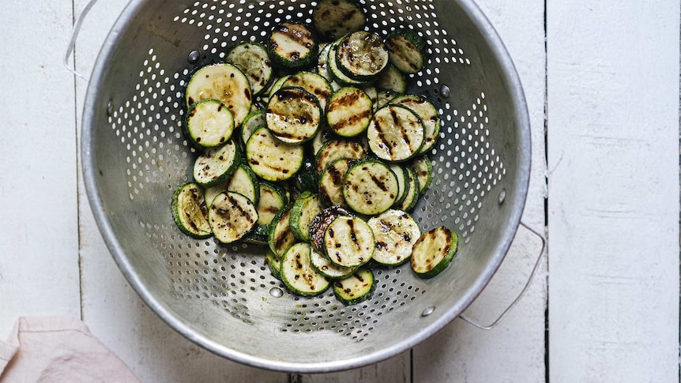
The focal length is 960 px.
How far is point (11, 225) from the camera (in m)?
0.74
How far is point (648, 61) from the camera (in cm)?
75.3
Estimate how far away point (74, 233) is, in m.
0.74
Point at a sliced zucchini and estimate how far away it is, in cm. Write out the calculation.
Position in the image: (222, 88)
Endpoints: (192, 76), (252, 102)
Span in pixels = √((252 - 192)² + (102 - 76)²) = 65 px
Actual span ≈ 4.7 cm
Distance from the camera = focal length × actual span / span in pixels = 960 × 4.7 / 65 = 69.4 cm
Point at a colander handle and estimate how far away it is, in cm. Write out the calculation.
Position in the image: (521, 293)
Endpoints: (483, 329), (545, 238)
Span in pixels = √((545 - 483)² + (329 - 238)²) = 110 px
Actual span ≈ 7.5 cm
Distance from the camera = focal length × actual span / span in pixels = 960 × 7.5 / 110 = 65.5 cm
